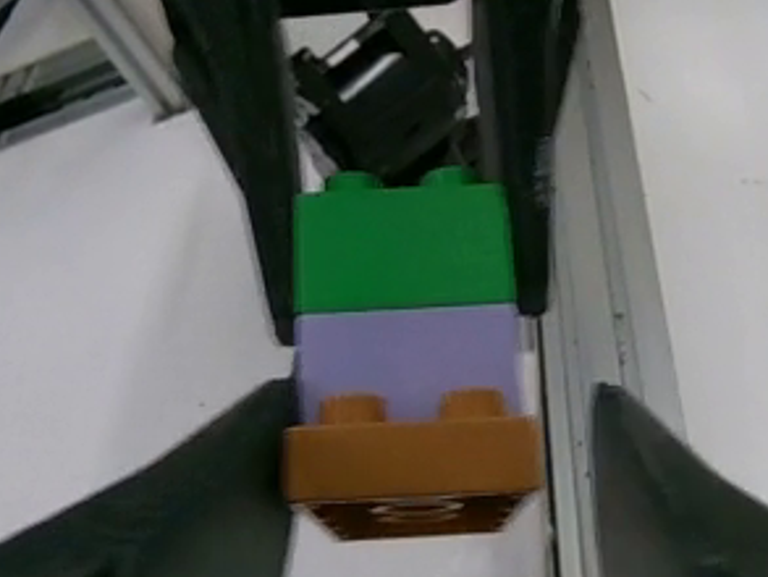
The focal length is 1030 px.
(1) Length of the green lego near (x=376, y=247) (millimeters)?
Solution: 31mm.
(2) Tell me how far it is between the purple lego near (x=404, y=358) and the orange-brown lego near (x=452, y=476). Answer in millimeters.
Solution: 24mm or so.
(3) Determine whether the orange-brown lego near (x=452, y=476) or the green lego near (x=376, y=247) is closer to the camera.
Solution: Closer: the orange-brown lego
(4) How far into the scene is the purple lego near (x=404, y=358), counting from the camera (millimeters)?
Solution: Close to 146mm.
